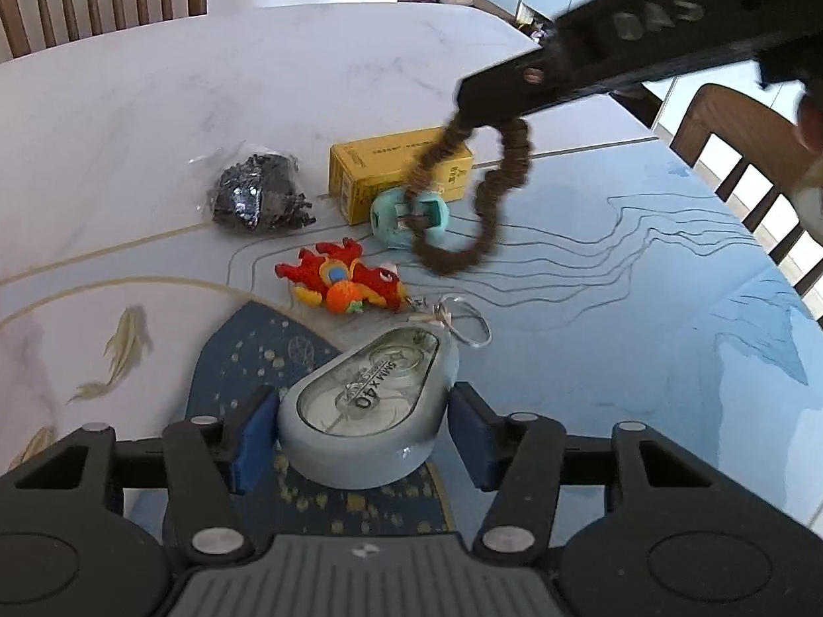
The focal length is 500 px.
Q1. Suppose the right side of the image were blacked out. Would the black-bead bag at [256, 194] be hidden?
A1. No.

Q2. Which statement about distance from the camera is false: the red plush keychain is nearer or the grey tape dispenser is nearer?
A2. The red plush keychain is nearer.

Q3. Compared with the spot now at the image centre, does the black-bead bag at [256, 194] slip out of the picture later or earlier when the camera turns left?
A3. Later.

